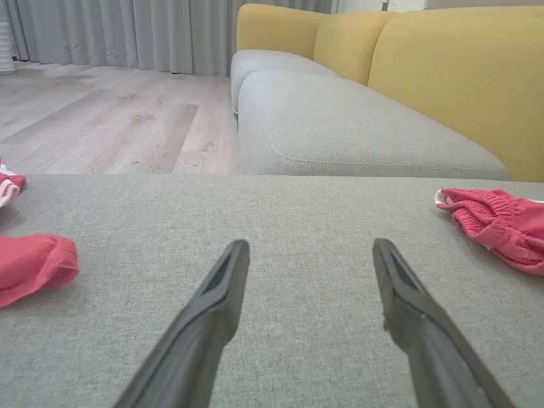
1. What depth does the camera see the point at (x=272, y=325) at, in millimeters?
Approximately 181 mm.
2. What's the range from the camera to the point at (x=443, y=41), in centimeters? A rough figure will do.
I'd say 99 cm.
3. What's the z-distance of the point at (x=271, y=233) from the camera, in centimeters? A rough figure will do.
Maybe 26 cm.
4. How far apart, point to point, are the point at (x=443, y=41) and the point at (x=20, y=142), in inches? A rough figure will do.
approx 66 in
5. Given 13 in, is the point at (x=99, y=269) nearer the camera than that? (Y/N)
Y
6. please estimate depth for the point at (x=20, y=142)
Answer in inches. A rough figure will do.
Roughly 56 in.
